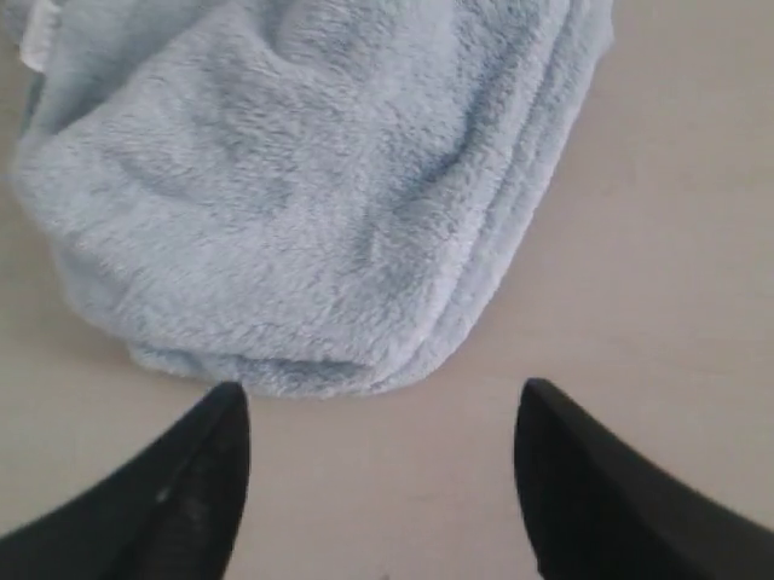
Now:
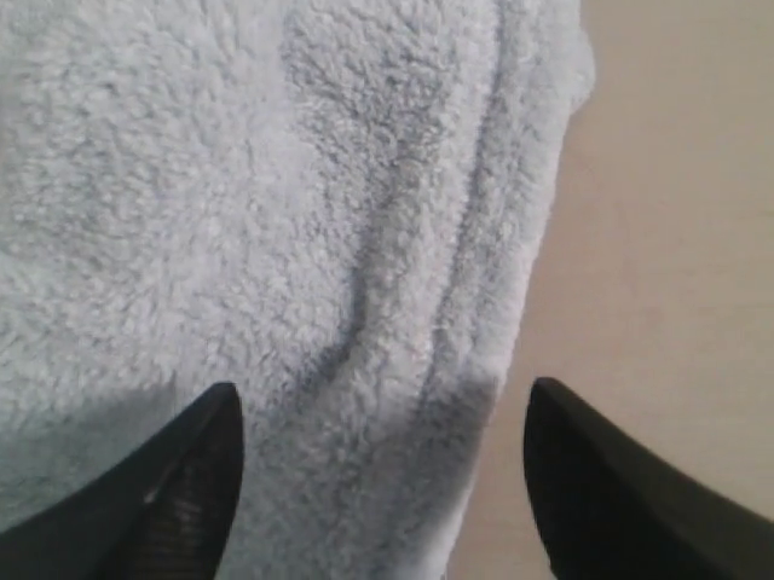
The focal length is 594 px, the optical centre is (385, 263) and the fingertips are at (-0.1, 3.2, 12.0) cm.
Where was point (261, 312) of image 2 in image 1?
[416, 122]
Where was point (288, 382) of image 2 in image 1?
[418, 173]
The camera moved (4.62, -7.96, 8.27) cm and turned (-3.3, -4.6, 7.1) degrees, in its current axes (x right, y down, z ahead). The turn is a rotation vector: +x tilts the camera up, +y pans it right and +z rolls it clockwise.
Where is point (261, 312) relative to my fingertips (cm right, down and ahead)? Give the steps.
Match in image 1: (416, 122)
Lens distortion: small
With the camera's turn undone = (416, 122) rotated by (3.3, 4.6, -7.1) degrees = (445, 79)
Parallax in y = 79 − 312 = -233 px
Pixels from centre = 79 − 263 = -184 px
Depth = (focal length × move down − pixels from centre × move ahead) / parallax = (594 × (-7.96) − (-184) × 8.27) / (-233) = (-4728.24 − (-1521.68)) / (-233) = -3206.56 / (-233) = 13.8 cm
Right of the camera = (x − centre x) × depth / focal length = (261 − 385) × 13.8 / 594 = -2.9 cm
Down from the camera = (y − centre y) × depth / focal length = (312 − 263) × 13.8 / 594 = 1.1 cm
From the fingertips = (right, down, depth) − fingertips = (-2.9, 1.1, 13.8) − (-0.1, 3.2, 12.0) = (-2.8, -2.1, 1.8) cm
Between the fingers? no
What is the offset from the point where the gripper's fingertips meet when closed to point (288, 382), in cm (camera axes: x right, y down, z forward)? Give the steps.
Match in image 1: (418, 173)
Lens distortion: small
With the camera's turn undone = (418, 173) rotated by (3.3, 4.6, -7.1) degrees = (453, 131)
Parallax in y = 131 − 382 = -251 px
Pixels from centre = 131 − 263 = -132 px
Depth = (focal length × move down − pixels from centre × move ahead) / parallax = (594 × (-7.96) − (-132) × 8.27) / (-251) = (-4728.24 − (-1091.64)) / (-251) = -3636.6 / (-251) = 14.5 cm
Right of the camera = (x − centre x) × depth / focal length = (288 − 385) × 14.5 / 594 = -2.4 cm
Down from the camera = (y − centre y) × depth / focal length = (382 − 263) × 14.5 / 594 = 2.9 cm
From the fingertips = (right, down, depth) − fingertips = (-2.4, 2.9, 14.5) − (-0.1, 3.2, 12.0) = (-2.3, -0.3, 2.5) cm
Between the fingers? no
